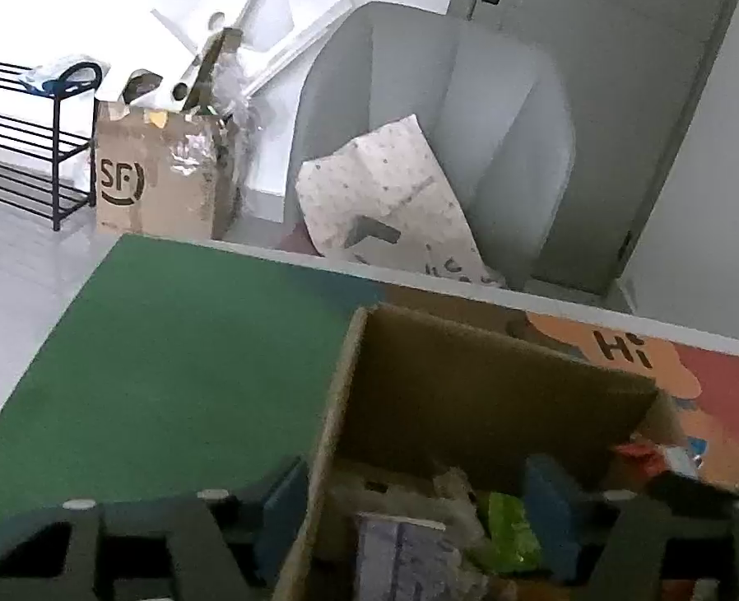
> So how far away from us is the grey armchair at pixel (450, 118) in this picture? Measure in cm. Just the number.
103.5
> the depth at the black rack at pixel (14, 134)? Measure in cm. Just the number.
187.7
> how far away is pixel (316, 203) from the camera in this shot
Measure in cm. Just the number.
95.1
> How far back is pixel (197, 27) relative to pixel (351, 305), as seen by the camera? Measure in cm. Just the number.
114.5
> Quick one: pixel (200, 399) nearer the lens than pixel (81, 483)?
no
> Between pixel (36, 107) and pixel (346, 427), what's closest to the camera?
pixel (346, 427)
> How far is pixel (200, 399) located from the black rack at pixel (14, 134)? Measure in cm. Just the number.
204.4
